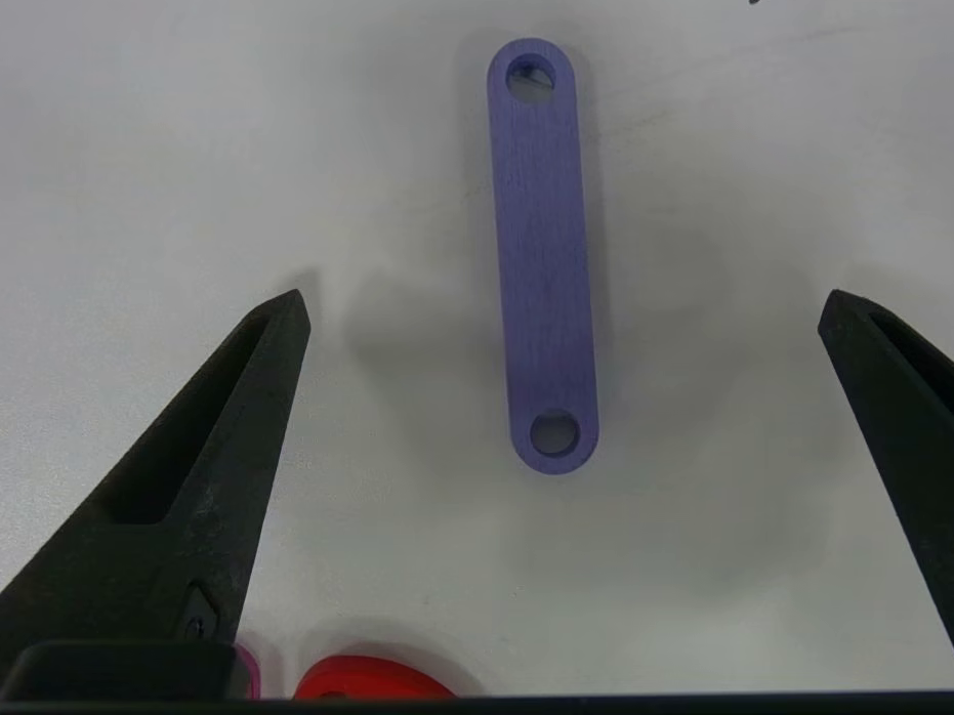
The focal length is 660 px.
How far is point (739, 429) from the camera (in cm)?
14.1
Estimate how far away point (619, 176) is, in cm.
14.1
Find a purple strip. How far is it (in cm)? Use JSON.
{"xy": [541, 254], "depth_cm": 13.2}
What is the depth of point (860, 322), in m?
0.107
